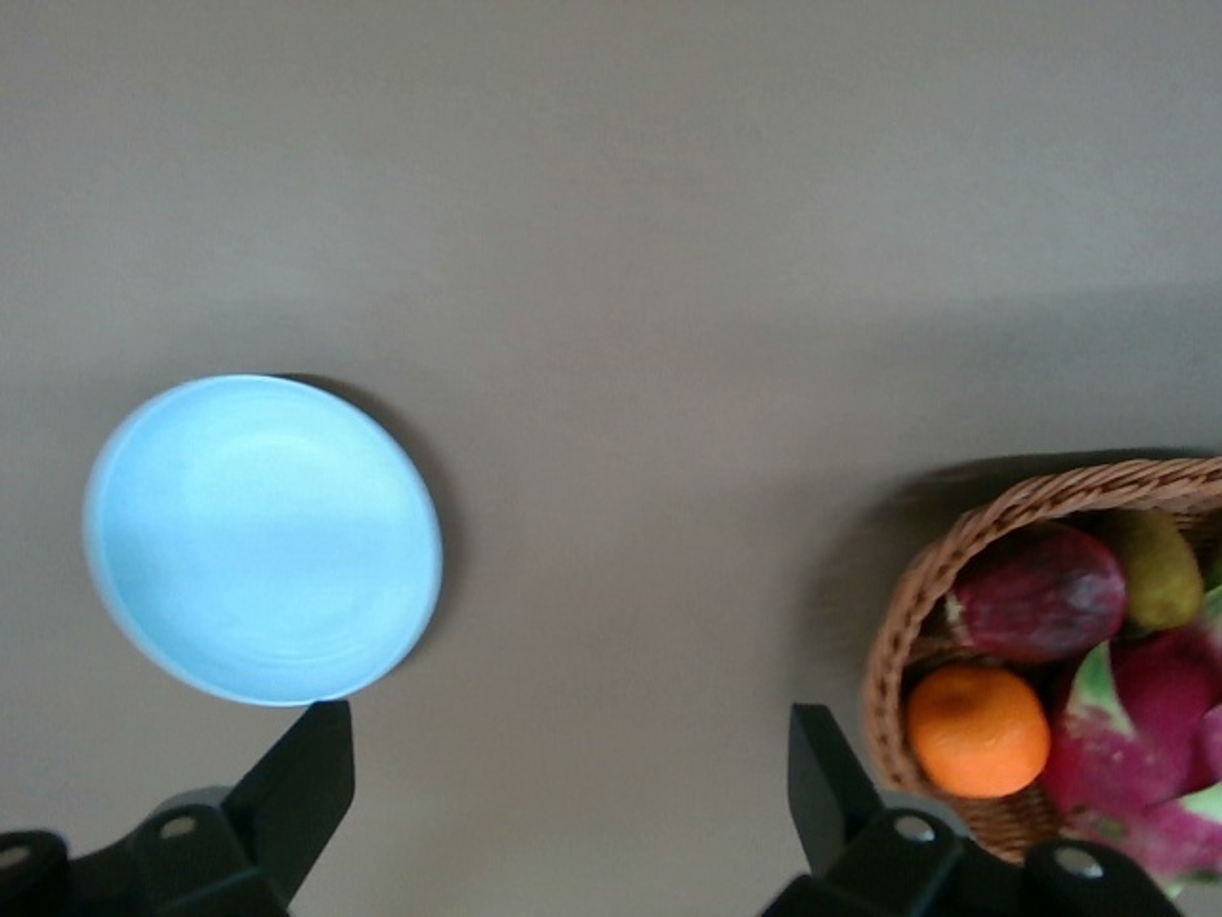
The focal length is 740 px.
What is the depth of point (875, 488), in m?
0.44
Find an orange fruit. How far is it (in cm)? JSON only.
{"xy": [974, 717], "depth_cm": 39.5}
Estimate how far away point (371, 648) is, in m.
0.44
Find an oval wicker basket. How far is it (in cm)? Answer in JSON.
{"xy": [1186, 486], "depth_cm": 37.1}
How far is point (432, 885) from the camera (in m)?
0.50
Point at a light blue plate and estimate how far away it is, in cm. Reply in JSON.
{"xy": [264, 539], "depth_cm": 43.7}
